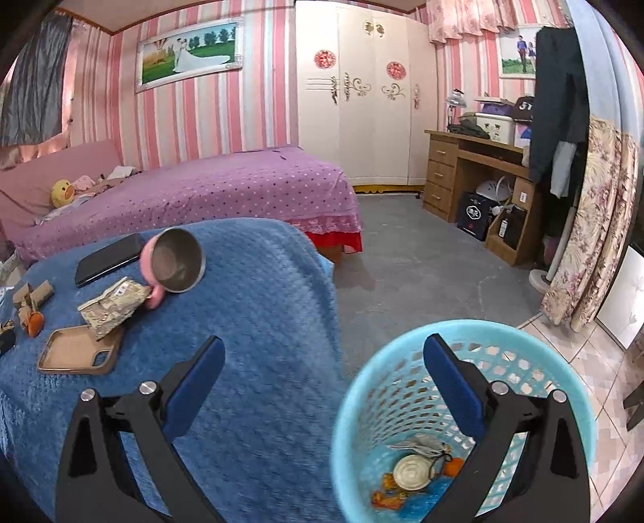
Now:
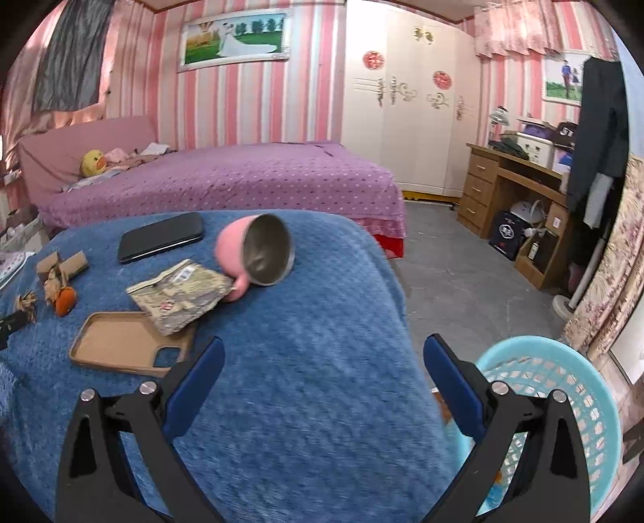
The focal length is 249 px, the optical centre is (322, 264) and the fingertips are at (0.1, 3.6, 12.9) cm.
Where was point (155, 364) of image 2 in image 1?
[93, 365]
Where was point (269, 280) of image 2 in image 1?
[183, 287]
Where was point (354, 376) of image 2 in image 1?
[238, 369]
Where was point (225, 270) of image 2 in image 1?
[147, 282]
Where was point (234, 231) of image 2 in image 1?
[149, 248]
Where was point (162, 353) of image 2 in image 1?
[99, 356]
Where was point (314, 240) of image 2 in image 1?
[229, 246]
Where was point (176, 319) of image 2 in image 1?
[107, 327]
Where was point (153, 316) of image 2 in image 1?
[92, 327]
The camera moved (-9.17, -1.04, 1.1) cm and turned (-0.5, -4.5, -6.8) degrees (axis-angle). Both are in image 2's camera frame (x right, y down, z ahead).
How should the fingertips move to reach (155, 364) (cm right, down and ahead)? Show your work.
Same point in image 1: (93, 365)
Lens distortion: too large to triangulate
Estimated depth ≈ 16.6 cm
Right of the camera ≈ -14.5 cm
Down from the camera ≈ 8.6 cm
From the fingertips = (right, down, depth) − fingertips = (-14.5, 8.6, 16.6) − (0.1, 3.6, 12.9) = (-14.6, 5.0, 3.7) cm
Is that point where the fingertips would close? no
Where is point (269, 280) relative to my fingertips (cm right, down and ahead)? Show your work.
Same point in image 1: (183, 287)
Lens distortion: too large to triangulate
Estimated depth ≈ 26.8 cm
Right of the camera = (x − centre x) × depth ÷ focal length = (269 − 322) × 26.8 ÷ 249 = -5.7 cm
Down from the camera = (y − centre y) × depth ÷ focal length = (280 − 264) × 26.8 ÷ 249 = 1.7 cm
From the fingertips = (right, down, depth) − fingertips = (-5.7, 1.7, 26.8) − (0.1, 3.6, 12.9) = (-5.8, -1.9, 13.9) cm
Is that point where the fingertips would close? no
